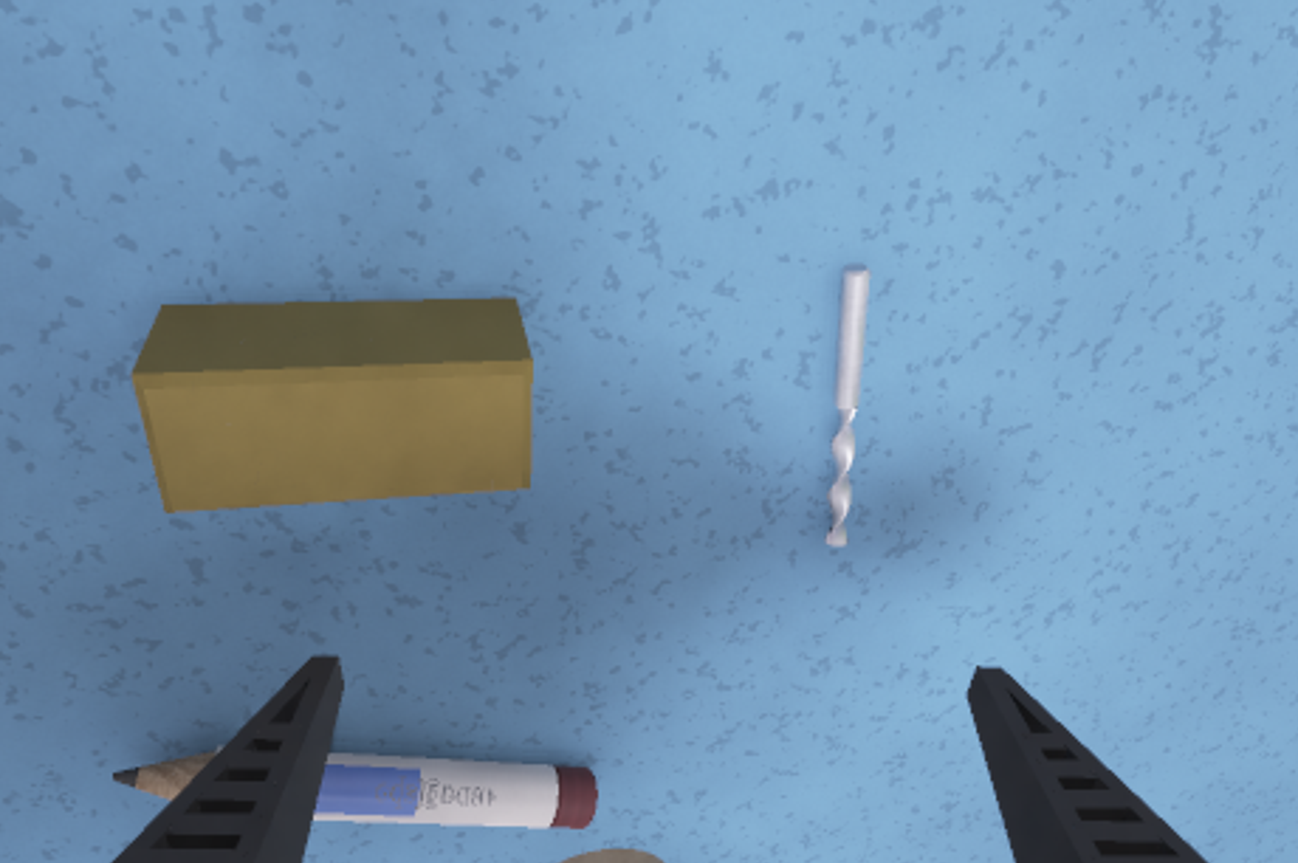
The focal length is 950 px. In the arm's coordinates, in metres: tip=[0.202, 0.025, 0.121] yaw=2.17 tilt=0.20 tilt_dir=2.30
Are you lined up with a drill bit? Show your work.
Drill bit: at (847, 390)
Spot straight below the gripper: (602, 492)
Gap right in the picture: about 0.043 m
Gap up in the picture: about 0.020 m
Picture right, in the arm's axes = (cos(yaw), sin(yaw)) = (cos(2.17), sin(2.17)) = (-0.564, 0.826)
Picture up, in the arm's axes = (-sin(yaw), cos(yaw)) = (-0.826, -0.564)
Move = gap right * picture right + gap up * picture up = 0.043 * (-0.564, 0.826) + 0.020 * (-0.826, -0.564) = (-0.041, 0.024) m
Goal = tip + move = (0.202, 0.025) + (-0.041, 0.024) = (0.161, 0.049) m
Length of the move = sqrt((-0.041)^2 + 0.024^2) = 0.048 m
Lined up (within 0.02 m)? 0.048 >= 0.02, so no
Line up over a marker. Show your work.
Marker: at (419, 791)
Spot straight below the gripper: (602, 492)
Gap right in the picture: about -0.039 m
Gap up in the picture: about -0.062 m
Picture right, in the arm's axes = (cos(yaw), sin(yaw)) = (cos(2.17), sin(2.17)) = (-0.564, 0.826)
Picture up, in the arm's axes = (-sin(yaw), cos(yaw)) = (-0.826, -0.564)
Move = gap right * picture right + gap up * picture up = -0.039 * (-0.564, 0.826) + (-0.062) * (-0.826, -0.564) = (0.073, 0.003) m
Goal = tip + move = (0.202, 0.025) + (0.073, 0.003) = (0.275, 0.028) m
Length of the move = sqrt(0.073^2 + 0.003^2) = 0.073 m
Lined up already (within 0.02 m)? 0.073 >= 0.02, so no
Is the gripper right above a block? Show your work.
Block: at (334, 401)
Spot straight below the gripper: (602, 492)
Gap right in the picture: about -0.041 m
Gap up in the picture: about 0.037 m
Picture right, in the arm's axes = (cos(yaw), sin(yaw)) = (cos(2.17), sin(2.17)) = (-0.564, 0.826)
Picture up, in the arm's axes = (-sin(yaw), cos(yaw)) = (-0.826, -0.564)
Move = gap right * picture right + gap up * picture up = -0.041 * (-0.564, 0.826) + 0.037 * (-0.826, -0.564) = (-0.007, -0.055) m
Goal = tip + move = (0.202, 0.025) + (-0.007, -0.055) = (0.195, -0.030) m
Length of the move = sqrt((-0.007)^2 + (-0.055)^2) = 0.055 m
Lined up (within 0.02 m)? 0.055 >= 0.02, so no
